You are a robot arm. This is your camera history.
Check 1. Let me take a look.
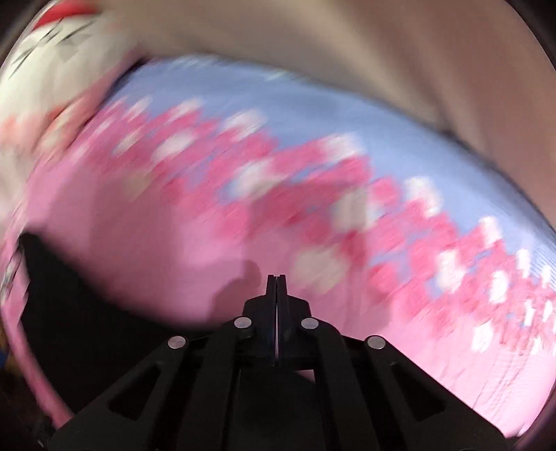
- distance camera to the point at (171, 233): 17 cm
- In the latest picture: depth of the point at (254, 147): 19 cm
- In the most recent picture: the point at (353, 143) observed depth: 18 cm
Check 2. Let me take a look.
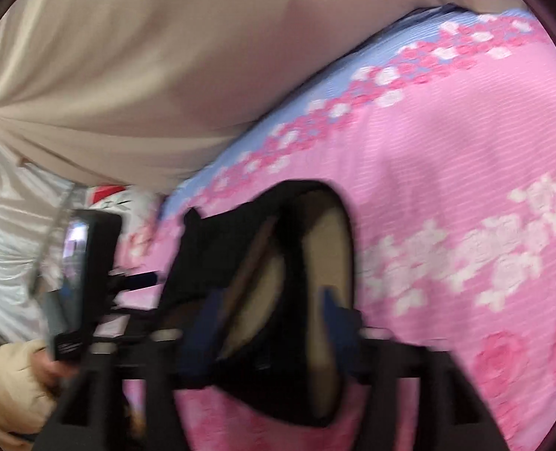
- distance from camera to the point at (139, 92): 33 cm
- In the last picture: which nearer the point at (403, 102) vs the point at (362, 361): the point at (362, 361)
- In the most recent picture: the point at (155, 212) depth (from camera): 78 cm
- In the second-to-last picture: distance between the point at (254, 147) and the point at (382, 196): 12 cm
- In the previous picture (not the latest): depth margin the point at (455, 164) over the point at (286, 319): 8 cm
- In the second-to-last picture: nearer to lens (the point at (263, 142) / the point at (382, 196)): the point at (382, 196)
